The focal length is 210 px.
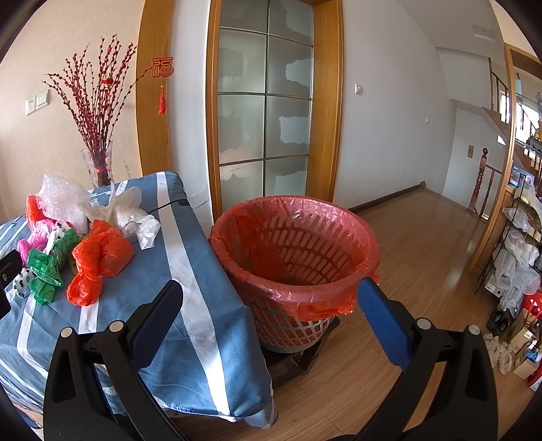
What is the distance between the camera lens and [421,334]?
5.4cm

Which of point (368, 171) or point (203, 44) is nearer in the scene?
point (203, 44)

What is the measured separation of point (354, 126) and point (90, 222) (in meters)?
1.812

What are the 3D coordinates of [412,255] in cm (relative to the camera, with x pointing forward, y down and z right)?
(144.8, 29.2, 117.8)

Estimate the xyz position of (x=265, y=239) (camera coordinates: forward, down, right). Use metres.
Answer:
(0.469, 0.043, -0.012)

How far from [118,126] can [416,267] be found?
6.924 ft

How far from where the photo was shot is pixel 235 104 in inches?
49.68

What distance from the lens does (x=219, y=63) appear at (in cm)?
105.5

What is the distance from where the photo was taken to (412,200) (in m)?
2.540

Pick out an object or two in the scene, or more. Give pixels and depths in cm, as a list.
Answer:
- lined basket (295, 268): 52.0 cm

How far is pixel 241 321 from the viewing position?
0.197m

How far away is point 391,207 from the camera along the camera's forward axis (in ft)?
7.335

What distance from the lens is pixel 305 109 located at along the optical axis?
5.139 ft

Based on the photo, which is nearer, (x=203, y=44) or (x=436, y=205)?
(x=203, y=44)

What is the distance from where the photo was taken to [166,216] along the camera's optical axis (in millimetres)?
355

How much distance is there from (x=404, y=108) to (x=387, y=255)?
177.0 cm

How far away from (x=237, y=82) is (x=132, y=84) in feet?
2.413

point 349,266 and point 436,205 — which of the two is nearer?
point 349,266
